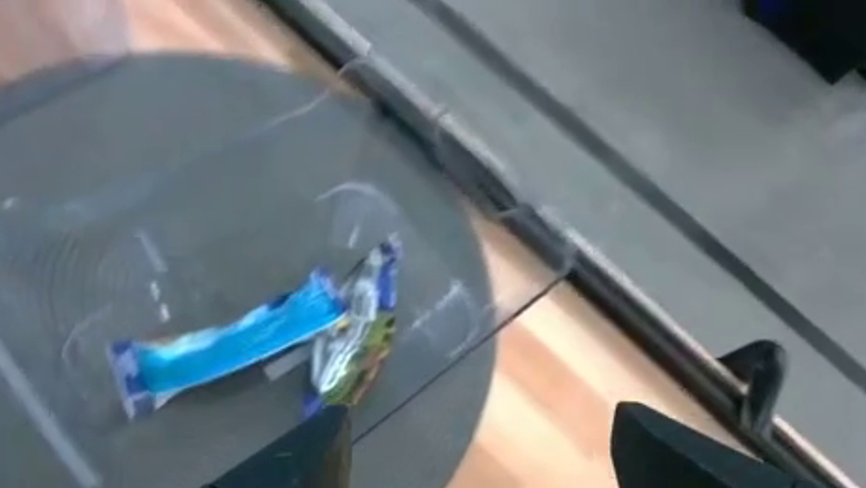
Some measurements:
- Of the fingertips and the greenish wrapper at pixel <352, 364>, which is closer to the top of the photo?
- The greenish wrapper at pixel <352, 364>.
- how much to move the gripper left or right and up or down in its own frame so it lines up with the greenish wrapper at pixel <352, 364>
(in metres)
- 0.061 metres to the left and 0.087 metres down.
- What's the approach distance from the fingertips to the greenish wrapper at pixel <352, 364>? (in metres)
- Approximately 0.230 metres.
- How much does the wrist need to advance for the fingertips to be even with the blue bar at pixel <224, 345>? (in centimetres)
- Approximately 21.4 centimetres.
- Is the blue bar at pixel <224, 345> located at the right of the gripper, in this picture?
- No.
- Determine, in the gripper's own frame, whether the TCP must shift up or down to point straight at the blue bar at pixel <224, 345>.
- Down.
